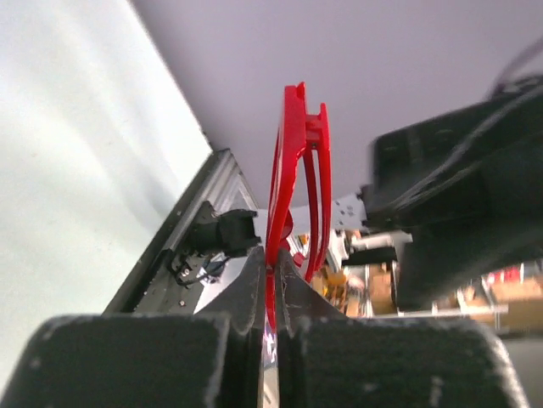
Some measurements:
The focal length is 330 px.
Along the camera's viewing axis, the point at <338, 288> is 152.0 inches out.
Of the two, the point at <207, 25> and the point at <368, 152>, the one nearest the camera is the point at <207, 25>.
Between the point at <435, 53> and the point at <521, 144>, the one more in the foreground is the point at <521, 144>.
The estimated depth of the point at <357, 292> from the camera is 161.5 inches.
